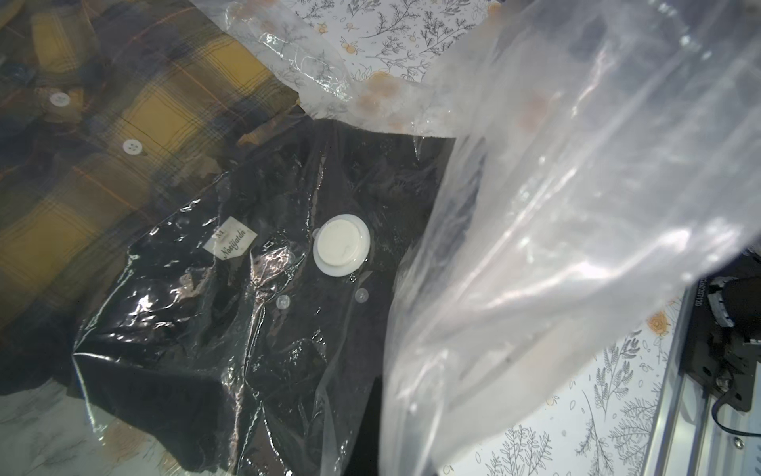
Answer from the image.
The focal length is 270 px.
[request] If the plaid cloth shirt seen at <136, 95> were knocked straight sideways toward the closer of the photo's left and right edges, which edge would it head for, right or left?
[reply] left
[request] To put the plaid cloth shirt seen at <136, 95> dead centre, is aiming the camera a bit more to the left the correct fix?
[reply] yes
